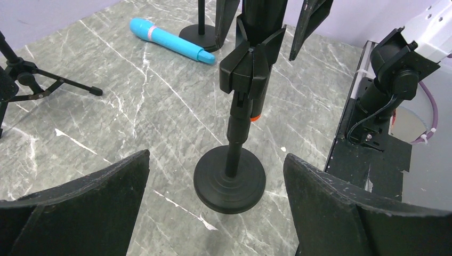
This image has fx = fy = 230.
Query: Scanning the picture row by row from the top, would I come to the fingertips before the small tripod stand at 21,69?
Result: no
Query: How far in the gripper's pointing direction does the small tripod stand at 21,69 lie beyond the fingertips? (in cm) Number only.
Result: 22.3
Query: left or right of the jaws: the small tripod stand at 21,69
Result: left
